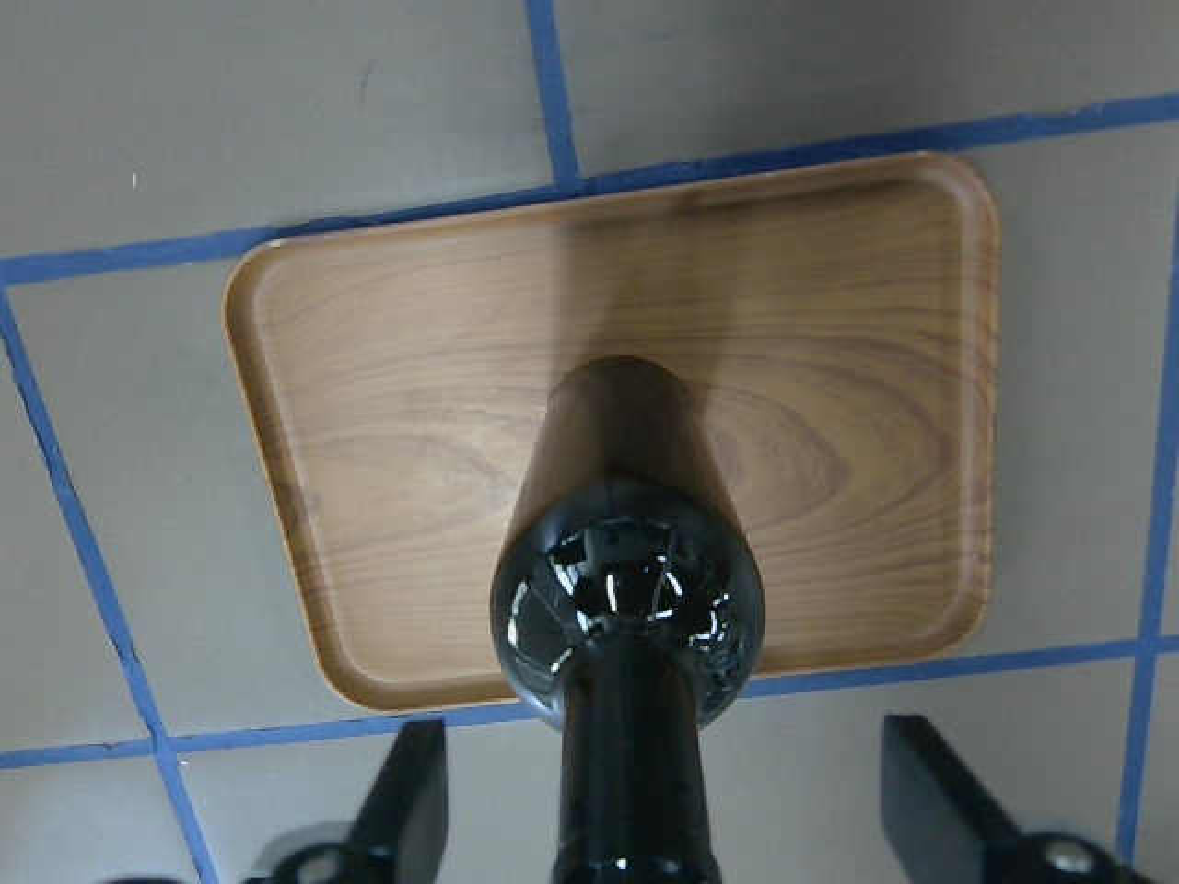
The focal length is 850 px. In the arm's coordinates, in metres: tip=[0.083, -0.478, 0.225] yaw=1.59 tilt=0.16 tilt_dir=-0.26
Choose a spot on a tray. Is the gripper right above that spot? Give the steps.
Tray: pixel (817, 299)
Where the gripper would land: (660, 751)
Gap right in the image ≈ 0.069 m
Gap up in the image ≈ 0.063 m
Image right, in the arm's axes = (cos(yaw), sin(yaw)) = (cos(1.59), sin(1.59)) = (-0.019, 1.000)
Image up, in the arm's axes = (-sin(yaw), cos(yaw)) = (-1.000, -0.019)
Move = gap right × image right + gap up × image up = 0.069 × (-0.019, 1.000) + 0.063 × (-1.000, -0.019) = (-0.064, 0.068) m
Goal = tip + move = (0.083, -0.478) + (-0.064, 0.068) = (0.019, -0.410) m
Distance to move = √((-0.064)² + 0.068²) = 0.093 m
Lined up (within 0.02 m)? 0.093 ≥ 0.02, so no
